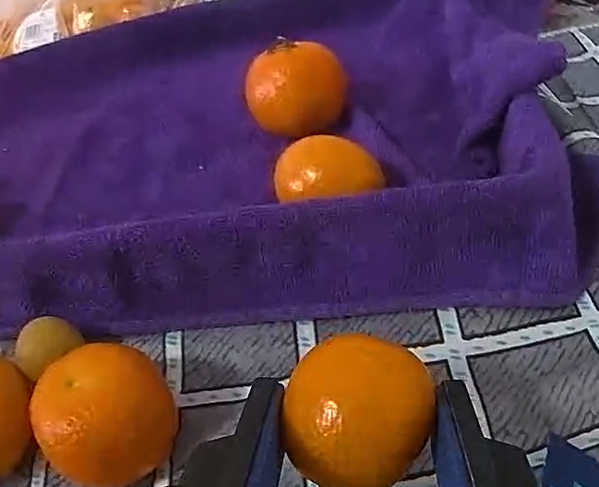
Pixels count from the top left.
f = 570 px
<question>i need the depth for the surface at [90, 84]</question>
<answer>around 32.4 cm</answer>
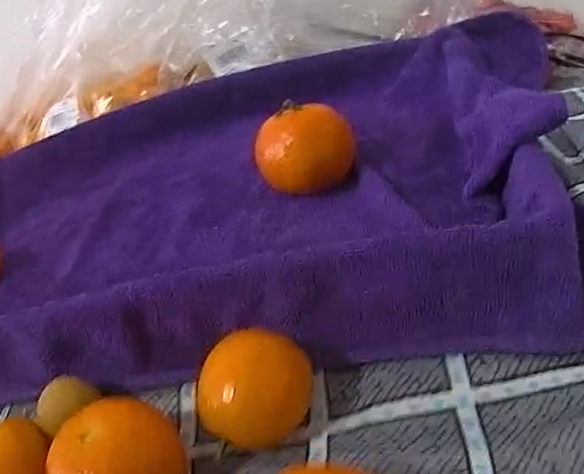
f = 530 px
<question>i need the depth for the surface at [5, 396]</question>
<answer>around 17.6 cm</answer>
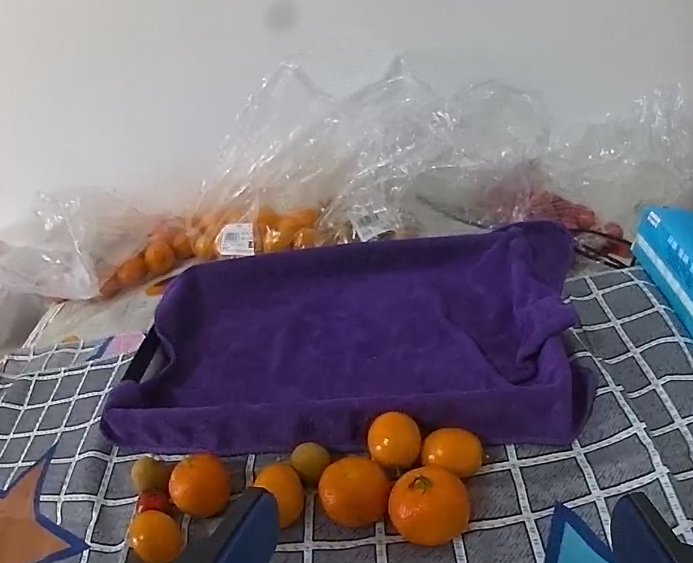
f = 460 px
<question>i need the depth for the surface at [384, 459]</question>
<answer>around 24.3 cm</answer>
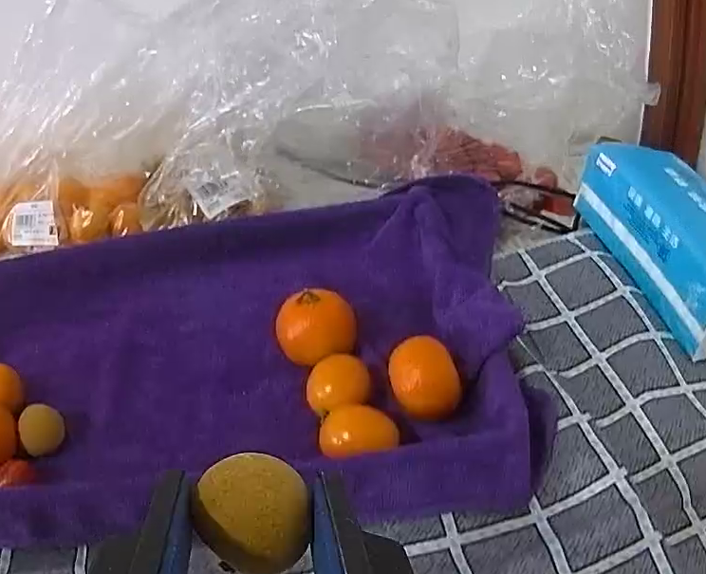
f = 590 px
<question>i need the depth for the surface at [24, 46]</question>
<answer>around 36.8 cm</answer>
